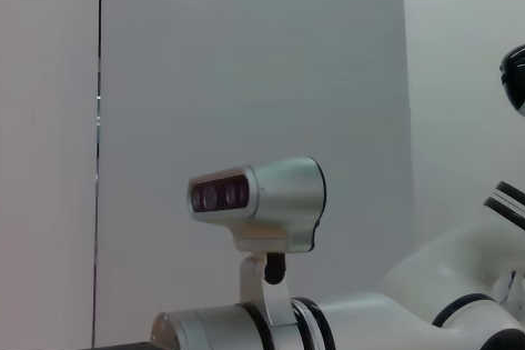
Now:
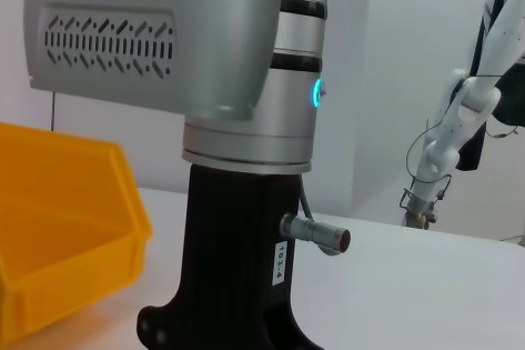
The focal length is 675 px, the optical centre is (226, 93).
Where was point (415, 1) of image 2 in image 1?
[456, 168]
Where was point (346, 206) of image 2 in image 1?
out of view
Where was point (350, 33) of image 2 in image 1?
[399, 227]
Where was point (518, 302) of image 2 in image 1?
out of view
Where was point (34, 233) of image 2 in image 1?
out of view
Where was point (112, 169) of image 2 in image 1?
out of view
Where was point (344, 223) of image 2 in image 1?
out of view
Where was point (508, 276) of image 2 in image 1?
out of view
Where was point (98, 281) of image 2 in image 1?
out of view
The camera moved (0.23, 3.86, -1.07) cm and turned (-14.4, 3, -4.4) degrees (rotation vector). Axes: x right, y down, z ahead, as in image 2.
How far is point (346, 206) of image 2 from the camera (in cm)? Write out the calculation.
Same point in image 1: out of view, so can't triangulate
Depth ~ 80.1 cm
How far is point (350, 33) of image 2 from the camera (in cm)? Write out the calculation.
Same point in image 1: (399, 227)
Lens distortion: small
Corrected for the turn = (399, 227) rotated by (14.4, -3, 4.4) degrees = (355, 66)
Disparity in y = 66 - 33 = 33 px
Pixels from centre = 66 - 93 = -27 px
Depth = (focal length * move down - pixels from centre * move ahead) / disparity = (675 * 3.86 - (-27) * (-1.07)) / 33 = (2605.5 - 28.89) / 33 = 2576.61 / 33 = 78.1 cm
